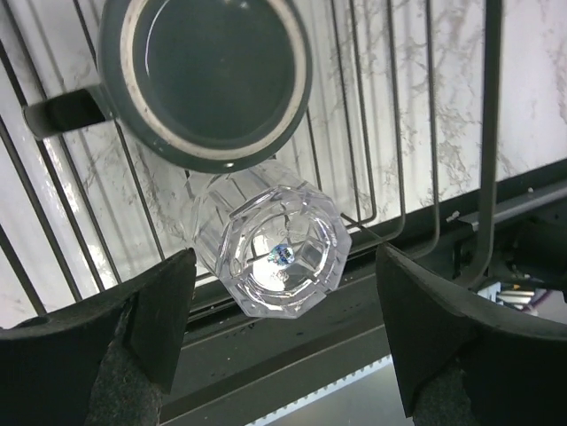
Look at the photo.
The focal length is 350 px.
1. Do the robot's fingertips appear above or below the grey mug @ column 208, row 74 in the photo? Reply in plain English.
In the photo, the robot's fingertips are below the grey mug @ column 208, row 74.
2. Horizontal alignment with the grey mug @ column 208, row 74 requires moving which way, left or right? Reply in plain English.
In this image, the grey mug @ column 208, row 74 sits on the gripper's left.
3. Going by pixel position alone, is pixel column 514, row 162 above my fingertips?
Yes.
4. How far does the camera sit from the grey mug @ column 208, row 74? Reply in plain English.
The grey mug @ column 208, row 74 has a depth from the camera of 0.131 m.
